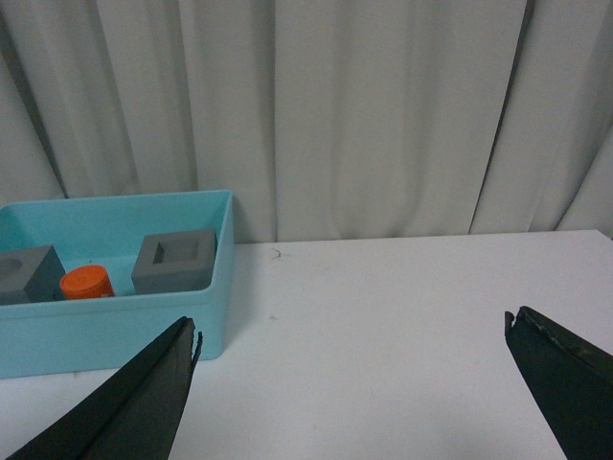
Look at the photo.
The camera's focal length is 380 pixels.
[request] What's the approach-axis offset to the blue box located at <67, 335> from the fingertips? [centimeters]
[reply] 19cm.
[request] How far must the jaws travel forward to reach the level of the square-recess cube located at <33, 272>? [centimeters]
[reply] 26cm.
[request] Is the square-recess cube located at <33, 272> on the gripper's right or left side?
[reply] Left.
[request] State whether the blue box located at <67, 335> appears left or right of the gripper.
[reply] Left.
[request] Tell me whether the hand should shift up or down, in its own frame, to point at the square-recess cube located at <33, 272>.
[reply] Down.
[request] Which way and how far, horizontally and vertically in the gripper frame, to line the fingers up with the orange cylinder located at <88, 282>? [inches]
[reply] 10in left, then 7in down.
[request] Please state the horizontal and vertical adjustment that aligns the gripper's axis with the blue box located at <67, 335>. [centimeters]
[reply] 24cm left, then 20cm down.
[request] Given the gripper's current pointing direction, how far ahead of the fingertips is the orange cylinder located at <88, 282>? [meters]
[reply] 0.25m.
